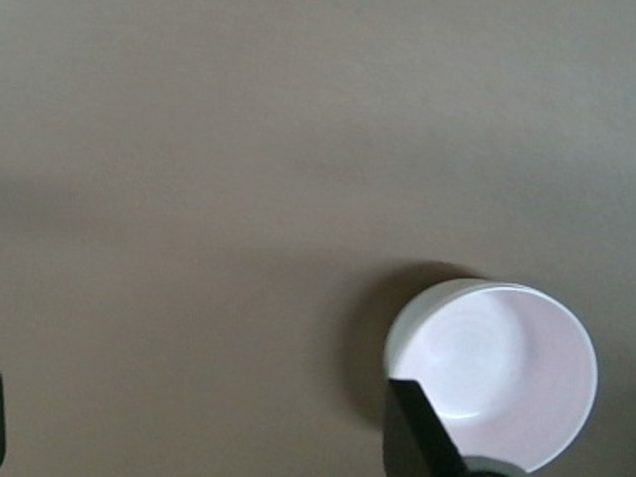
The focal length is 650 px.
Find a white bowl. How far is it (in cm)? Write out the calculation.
Position in the image: (503, 359)
Edges: (427, 290), (571, 440)
Apparent size = √((571 - 427)² + (440 - 290)²) = 208 px
True size ≈ 12.5 cm
Depth = focal length × true size / apparent size = 650 × 12.5 / 208 = 39.1 cm
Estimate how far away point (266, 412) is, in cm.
40.1
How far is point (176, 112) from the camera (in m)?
0.373
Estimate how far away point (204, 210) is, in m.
0.382
